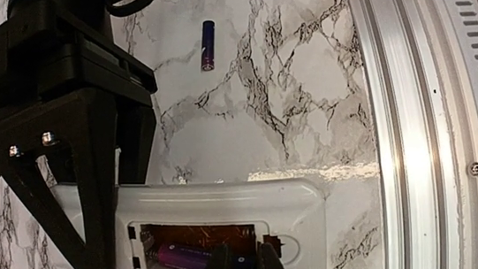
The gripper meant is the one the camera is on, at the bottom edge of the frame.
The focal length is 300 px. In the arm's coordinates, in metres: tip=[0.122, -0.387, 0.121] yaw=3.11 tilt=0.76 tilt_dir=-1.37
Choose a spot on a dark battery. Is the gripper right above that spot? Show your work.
Dark battery: at (207, 54)
Where the gripper would land: (248, 252)
Gap right in the picture: about -0.052 m
Gap up in the picture: about 0.132 m
Picture right, in the arm's axes = (cos(yaw), sin(yaw)) = (cos(3.11), sin(3.11)) = (-1.000, 0.032)
Picture up, in the arm's axes = (-sin(yaw), cos(yaw)) = (-0.032, -1.000)
Move = gap right * picture right + gap up * picture up = -0.052 * (-1.000, 0.032) + 0.132 * (-0.032, -1.000) = (0.048, -0.134) m
Goal = tip + move = (0.122, -0.387) + (0.048, -0.134) = (0.170, -0.521) m
Length of the move = sqrt(0.048^2 + (-0.134)^2) = 0.142 m
Lined up (within 0.02 m)? 0.142 >= 0.02, so no
